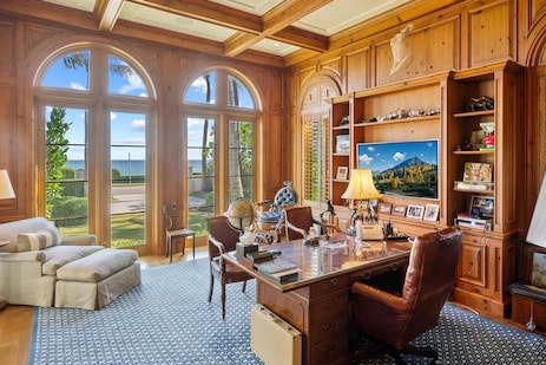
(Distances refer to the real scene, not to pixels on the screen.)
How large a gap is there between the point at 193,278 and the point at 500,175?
3.70 meters

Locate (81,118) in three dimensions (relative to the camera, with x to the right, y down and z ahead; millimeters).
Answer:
(-2754, -941, 5048)

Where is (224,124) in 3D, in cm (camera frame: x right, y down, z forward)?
(-85, -105, 611)

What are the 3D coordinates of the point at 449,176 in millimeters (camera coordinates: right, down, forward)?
(1946, -71, 3625)

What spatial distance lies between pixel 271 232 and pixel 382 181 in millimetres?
1845

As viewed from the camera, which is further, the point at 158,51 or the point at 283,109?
the point at 283,109

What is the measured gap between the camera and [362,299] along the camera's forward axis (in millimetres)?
2471

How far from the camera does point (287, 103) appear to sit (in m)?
6.55

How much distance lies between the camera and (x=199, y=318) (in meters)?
3.41

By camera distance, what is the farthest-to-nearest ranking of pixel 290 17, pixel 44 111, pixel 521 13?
pixel 44 111, pixel 290 17, pixel 521 13

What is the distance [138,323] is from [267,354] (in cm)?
145

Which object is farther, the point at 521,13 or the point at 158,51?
the point at 158,51

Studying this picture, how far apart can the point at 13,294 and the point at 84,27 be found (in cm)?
341

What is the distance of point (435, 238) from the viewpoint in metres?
2.13

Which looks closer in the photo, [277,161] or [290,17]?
[290,17]

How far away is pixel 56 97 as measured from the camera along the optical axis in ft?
15.8

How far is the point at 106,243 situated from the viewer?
17.3ft

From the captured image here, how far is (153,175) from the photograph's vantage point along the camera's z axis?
5525mm

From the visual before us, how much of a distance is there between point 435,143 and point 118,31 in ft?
15.0

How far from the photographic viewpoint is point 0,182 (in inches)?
135

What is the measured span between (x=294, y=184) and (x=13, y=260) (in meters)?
4.19

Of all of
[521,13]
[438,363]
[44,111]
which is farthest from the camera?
[44,111]

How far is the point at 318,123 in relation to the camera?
590cm
